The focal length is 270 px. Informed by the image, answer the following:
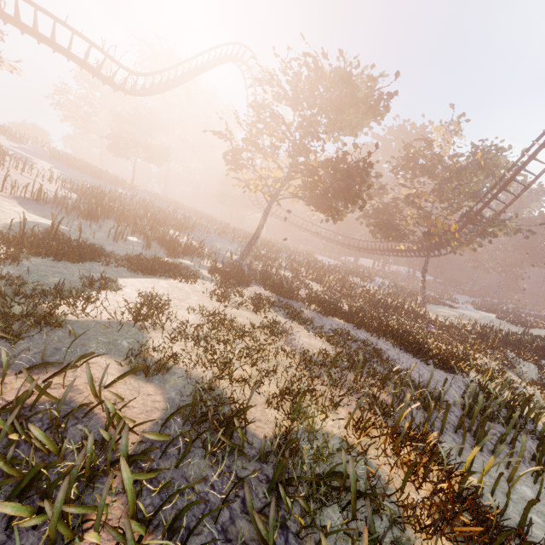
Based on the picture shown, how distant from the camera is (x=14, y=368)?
459cm

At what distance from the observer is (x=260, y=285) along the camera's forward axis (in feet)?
53.0

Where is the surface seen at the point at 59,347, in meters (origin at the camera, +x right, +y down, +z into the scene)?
(-4.06, 1.42, 5.19)

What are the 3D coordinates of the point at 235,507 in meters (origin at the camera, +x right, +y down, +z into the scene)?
(-0.48, 3.03, 3.51)

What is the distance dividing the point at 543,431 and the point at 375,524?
756 cm

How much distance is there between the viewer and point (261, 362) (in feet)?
25.0

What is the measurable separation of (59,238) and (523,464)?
16.7 metres

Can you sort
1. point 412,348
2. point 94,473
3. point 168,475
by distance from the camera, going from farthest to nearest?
point 412,348, point 168,475, point 94,473

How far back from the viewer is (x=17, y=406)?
3.40 metres

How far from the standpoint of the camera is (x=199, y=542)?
118 inches

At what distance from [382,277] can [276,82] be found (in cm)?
5039

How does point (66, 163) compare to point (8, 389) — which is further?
point (66, 163)

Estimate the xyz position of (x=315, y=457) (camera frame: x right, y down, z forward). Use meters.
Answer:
(0.69, 2.98, 4.38)

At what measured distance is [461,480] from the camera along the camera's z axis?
500 centimetres

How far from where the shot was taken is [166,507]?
3131 mm

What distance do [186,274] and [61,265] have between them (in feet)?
16.6

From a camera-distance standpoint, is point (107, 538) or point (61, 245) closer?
point (107, 538)

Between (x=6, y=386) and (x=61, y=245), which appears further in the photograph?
(x=61, y=245)

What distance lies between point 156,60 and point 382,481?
63171 mm

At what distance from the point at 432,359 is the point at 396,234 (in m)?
21.3

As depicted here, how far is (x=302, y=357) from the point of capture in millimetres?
8164

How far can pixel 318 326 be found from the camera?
1167 centimetres

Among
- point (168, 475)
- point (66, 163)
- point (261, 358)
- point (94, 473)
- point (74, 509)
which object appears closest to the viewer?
point (74, 509)
